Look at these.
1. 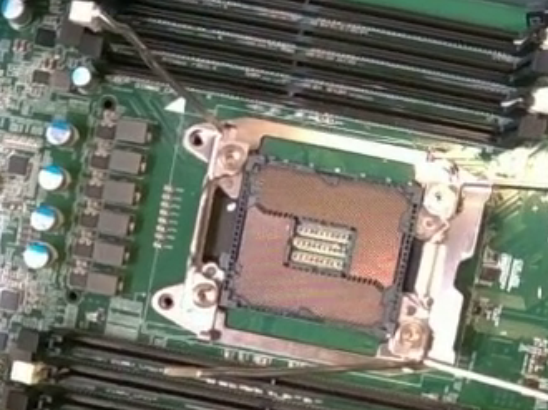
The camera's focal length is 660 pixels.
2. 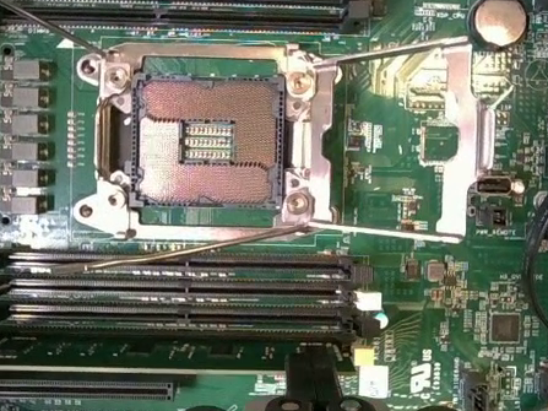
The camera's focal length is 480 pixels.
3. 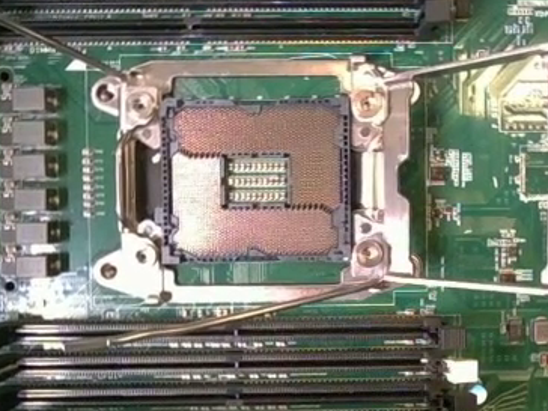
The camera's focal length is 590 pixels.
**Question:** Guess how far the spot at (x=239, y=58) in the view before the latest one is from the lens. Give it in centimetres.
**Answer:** 18.7

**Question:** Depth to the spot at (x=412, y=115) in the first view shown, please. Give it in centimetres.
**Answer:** 22.4

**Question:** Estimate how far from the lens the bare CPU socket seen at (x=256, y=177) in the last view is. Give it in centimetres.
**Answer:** 19.0

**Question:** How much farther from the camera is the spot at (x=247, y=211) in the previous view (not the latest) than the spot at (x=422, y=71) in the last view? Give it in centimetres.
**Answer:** 2.7

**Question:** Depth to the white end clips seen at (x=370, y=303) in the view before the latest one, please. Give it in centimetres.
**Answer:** 17.6

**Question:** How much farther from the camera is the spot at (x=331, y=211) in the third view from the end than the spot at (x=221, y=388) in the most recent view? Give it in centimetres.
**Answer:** 3.5

